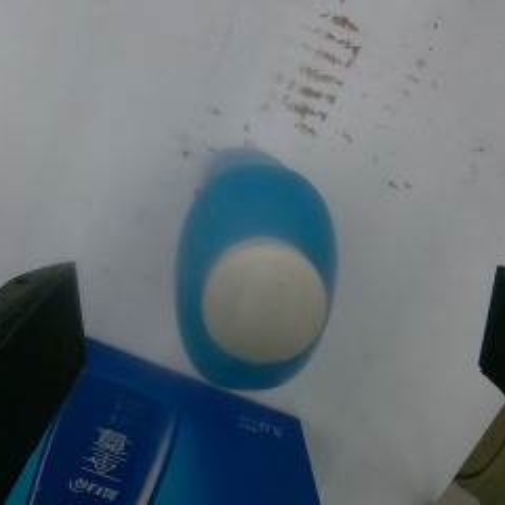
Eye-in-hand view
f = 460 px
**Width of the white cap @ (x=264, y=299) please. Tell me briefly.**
Somewhere near 32 millimetres.

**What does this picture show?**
A blue bottle with a white cap is seen from above on a white surface, next to a blue box and between dark gripper fingers.

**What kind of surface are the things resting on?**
A white surface with brownish marks.

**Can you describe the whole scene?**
The camera looks down on a blue bottle with a round white cap, standing on a white surface with some brownish marks. A blue box with white writing lies at the lower left, partly out of view. Dark gripper fingers show at the left and right edges, and something brownish is in the lower right corner.

